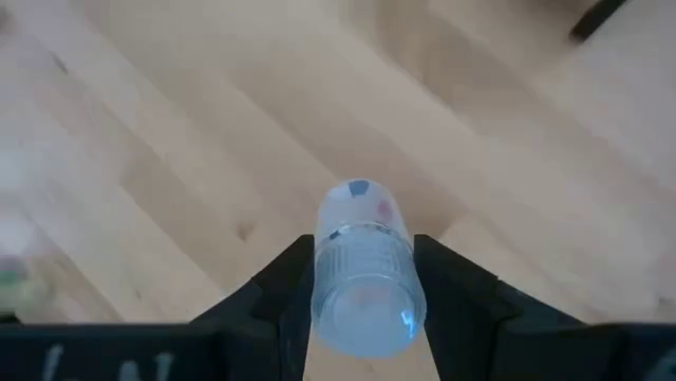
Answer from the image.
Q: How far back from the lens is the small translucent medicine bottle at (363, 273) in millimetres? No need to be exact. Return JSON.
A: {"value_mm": 85}
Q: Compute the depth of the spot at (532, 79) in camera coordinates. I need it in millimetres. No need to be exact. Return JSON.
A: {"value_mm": 239}
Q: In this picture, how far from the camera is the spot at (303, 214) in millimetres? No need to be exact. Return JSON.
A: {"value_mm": 287}
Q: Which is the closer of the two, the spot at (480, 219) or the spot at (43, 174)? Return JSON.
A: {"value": "spot at (480, 219)"}
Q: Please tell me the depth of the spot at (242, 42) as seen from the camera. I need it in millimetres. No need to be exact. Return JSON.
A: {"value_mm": 298}
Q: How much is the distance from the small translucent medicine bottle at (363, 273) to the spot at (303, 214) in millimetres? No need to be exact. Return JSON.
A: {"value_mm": 205}
